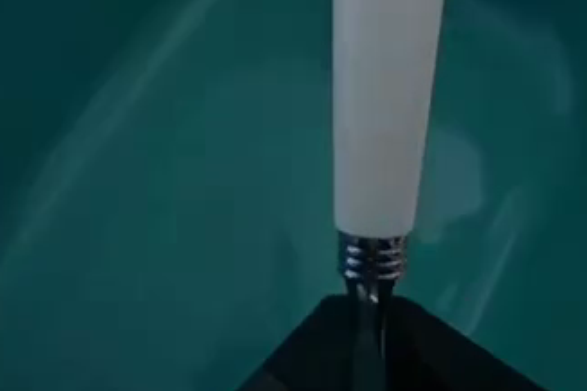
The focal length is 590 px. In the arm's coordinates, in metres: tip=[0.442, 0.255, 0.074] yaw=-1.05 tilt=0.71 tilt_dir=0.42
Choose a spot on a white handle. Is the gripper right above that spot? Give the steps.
White handle: at (388, 60)
Where the gripper would land: (378, 329)
Offset right in the image ≈ -0.004 m
Offset up in the image ≈ 0.027 m
Image right, in the arm's axes = (cos(yaw), sin(yaw)) = (cos(-1.05), sin(-1.05)) = (0.498, -0.867)
Image up, in the arm's axes = (-sin(yaw), cos(yaw)) = (0.867, 0.498)
Move = offset right × image right + offset up × image up = -0.004 × (0.498, -0.867) + 0.027 × (0.867, 0.498) = (0.021, 0.017) m
Target = tip + move = (0.442, 0.255) + (0.021, 0.017) = (0.463, 0.272) m
Length of the move = √(0.021² + 0.017²) = 0.027 m
Lined up (within 0.02 m)? 0.027 ≥ 0.02, so no
